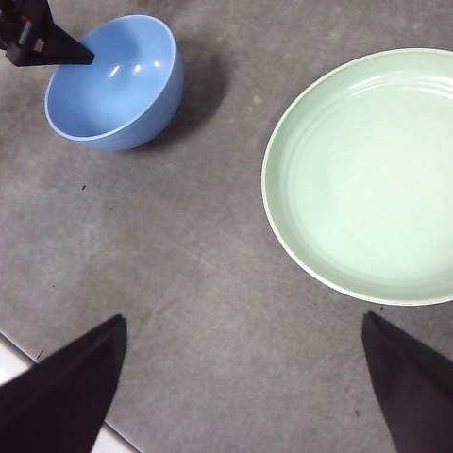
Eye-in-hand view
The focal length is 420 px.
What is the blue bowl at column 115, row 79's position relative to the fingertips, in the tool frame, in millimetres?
130 millimetres to the left, 53 millimetres up and 351 millimetres forward, gripper frame.
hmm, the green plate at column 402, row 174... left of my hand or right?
Right, no doubt.
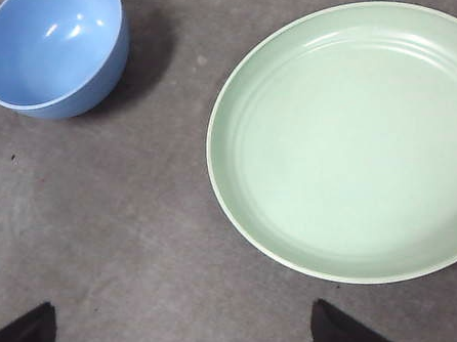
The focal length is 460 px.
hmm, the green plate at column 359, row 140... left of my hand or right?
Right, no doubt.
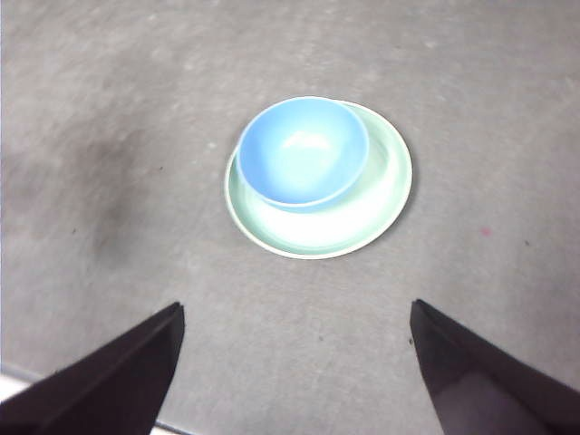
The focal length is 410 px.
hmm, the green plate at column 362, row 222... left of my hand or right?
Right, no doubt.
